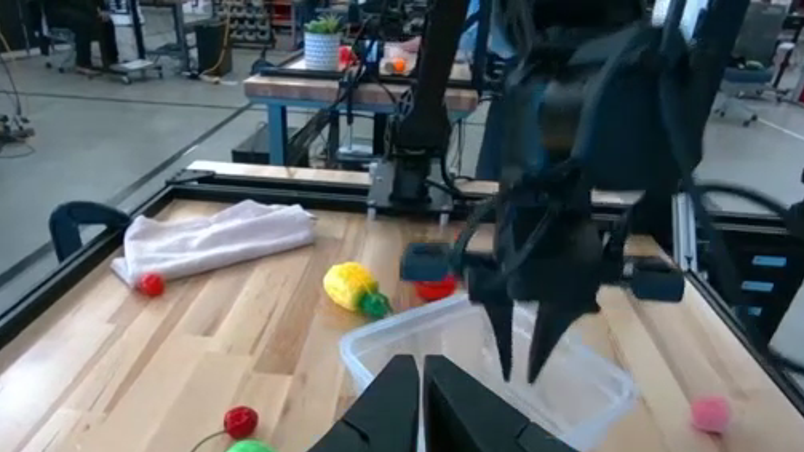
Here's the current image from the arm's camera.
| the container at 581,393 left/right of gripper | right |
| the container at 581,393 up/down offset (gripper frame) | down by 15.5 cm |
